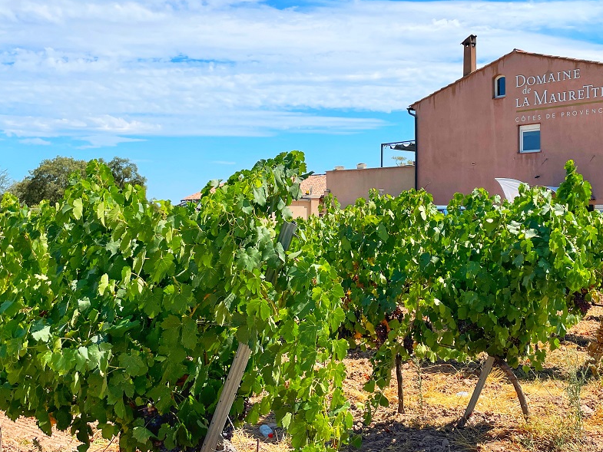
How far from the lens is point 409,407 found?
6.18 meters

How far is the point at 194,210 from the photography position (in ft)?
9.94

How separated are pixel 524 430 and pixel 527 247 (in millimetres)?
1547

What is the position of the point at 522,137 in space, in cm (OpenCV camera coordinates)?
(789, -314, 2258)

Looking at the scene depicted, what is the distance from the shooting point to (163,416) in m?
3.13

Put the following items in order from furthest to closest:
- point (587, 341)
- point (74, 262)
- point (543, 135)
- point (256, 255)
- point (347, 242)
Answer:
point (543, 135) → point (587, 341) → point (347, 242) → point (74, 262) → point (256, 255)

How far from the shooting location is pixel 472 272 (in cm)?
515

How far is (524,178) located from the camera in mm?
22275

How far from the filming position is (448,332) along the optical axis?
5.32m

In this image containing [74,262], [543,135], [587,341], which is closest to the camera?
[74,262]

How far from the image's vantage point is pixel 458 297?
5316 mm

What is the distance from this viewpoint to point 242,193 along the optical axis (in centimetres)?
259

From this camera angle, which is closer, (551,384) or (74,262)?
(74,262)

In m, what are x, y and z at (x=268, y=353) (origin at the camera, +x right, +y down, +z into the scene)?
(-0.14, 0.53, 2.78)

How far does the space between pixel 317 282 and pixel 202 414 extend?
0.82 metres

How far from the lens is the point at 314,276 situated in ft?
8.87

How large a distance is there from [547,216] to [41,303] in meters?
3.80

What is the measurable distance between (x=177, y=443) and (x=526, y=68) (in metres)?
21.7

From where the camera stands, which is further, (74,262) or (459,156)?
(459,156)

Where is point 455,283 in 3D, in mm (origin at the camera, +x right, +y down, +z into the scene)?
(1292, 481, 5392)

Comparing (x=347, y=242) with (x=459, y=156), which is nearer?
(x=347, y=242)

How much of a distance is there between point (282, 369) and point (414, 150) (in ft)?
80.8

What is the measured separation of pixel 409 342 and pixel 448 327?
0.51 m
